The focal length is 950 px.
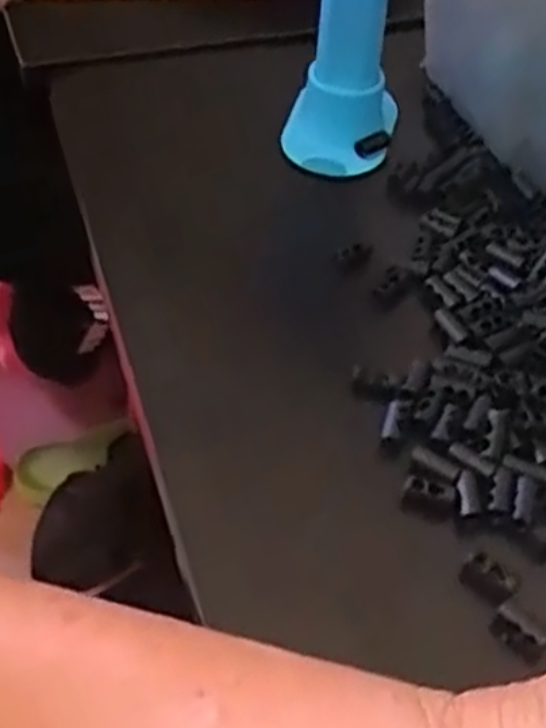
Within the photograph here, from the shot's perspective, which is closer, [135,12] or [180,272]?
[135,12]

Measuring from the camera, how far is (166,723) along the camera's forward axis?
9.55 inches

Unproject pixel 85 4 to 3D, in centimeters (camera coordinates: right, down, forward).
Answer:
(-11.4, -21.7, 56.3)

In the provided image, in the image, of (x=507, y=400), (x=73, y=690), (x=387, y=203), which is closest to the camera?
(x=73, y=690)

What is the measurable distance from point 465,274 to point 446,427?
0.281 ft

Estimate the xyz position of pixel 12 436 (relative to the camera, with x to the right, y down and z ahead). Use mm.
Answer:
(-341, 93, 1301)

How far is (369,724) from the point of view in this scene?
0.23 meters

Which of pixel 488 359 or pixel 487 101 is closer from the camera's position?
pixel 488 359

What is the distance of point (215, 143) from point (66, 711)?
0.44 meters

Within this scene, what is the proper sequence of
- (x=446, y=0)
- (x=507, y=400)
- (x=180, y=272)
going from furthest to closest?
1. (x=180, y=272)
2. (x=446, y=0)
3. (x=507, y=400)

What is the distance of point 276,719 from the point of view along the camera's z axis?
241mm

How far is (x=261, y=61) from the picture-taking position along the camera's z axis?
57.5 centimetres

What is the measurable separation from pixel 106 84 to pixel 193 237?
6.17 inches

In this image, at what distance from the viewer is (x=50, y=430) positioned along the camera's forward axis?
1305 mm

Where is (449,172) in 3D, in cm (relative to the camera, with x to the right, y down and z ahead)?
(8.8, -9.5, 46.2)

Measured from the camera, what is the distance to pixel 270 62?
1.901 feet

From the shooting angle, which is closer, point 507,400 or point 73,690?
point 73,690

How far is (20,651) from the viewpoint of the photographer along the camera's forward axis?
264mm

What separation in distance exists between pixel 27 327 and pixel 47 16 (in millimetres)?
519

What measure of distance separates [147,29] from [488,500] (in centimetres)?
38.9

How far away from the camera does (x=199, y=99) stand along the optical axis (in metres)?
0.59

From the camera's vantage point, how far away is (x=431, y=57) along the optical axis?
52.7 cm

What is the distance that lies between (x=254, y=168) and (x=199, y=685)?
456 mm
